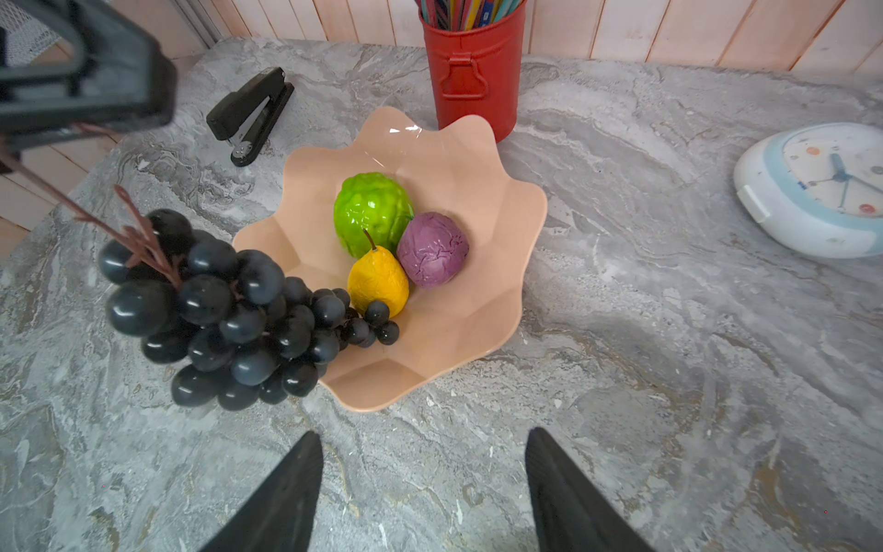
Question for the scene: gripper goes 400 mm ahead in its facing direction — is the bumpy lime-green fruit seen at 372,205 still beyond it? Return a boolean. False
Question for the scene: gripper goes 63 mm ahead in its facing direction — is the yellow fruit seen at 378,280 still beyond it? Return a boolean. True
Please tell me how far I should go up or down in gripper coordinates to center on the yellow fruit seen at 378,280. Go 1.0 in down.
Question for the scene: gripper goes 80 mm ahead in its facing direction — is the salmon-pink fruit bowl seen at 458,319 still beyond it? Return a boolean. True
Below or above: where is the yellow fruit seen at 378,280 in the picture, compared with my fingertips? In the picture, the yellow fruit seen at 378,280 is above the fingertips.
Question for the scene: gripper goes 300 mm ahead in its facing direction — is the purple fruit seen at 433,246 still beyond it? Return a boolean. False
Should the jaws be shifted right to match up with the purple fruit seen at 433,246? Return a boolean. True
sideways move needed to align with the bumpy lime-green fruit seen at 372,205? Something like 1.4 in to the left.
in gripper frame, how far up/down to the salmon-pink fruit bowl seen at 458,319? You'd move 2.1 in down.
